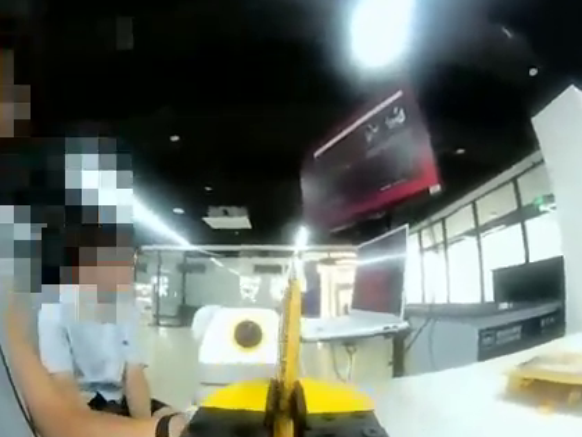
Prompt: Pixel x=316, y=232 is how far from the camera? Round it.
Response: 1.1 meters

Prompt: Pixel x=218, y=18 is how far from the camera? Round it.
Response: 1.6 meters

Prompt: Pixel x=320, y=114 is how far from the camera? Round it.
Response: 2.6 meters

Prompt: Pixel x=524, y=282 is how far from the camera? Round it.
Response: 2.7 meters

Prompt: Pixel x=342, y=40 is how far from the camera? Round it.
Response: 1.9 meters

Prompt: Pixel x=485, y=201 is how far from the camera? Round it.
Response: 3.8 meters

